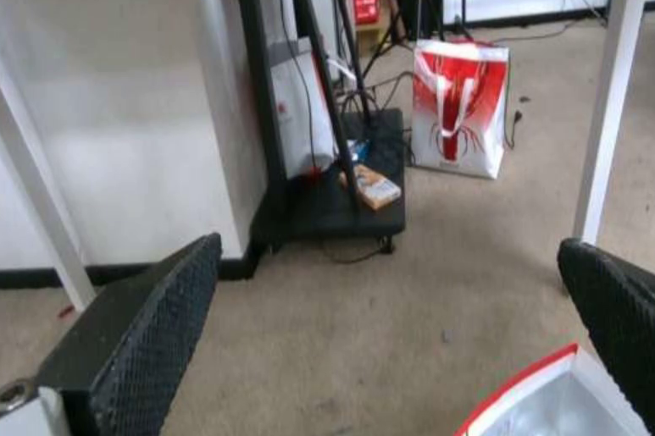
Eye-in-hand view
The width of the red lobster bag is 0.27 metres.
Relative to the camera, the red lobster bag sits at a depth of 1.20 metres.
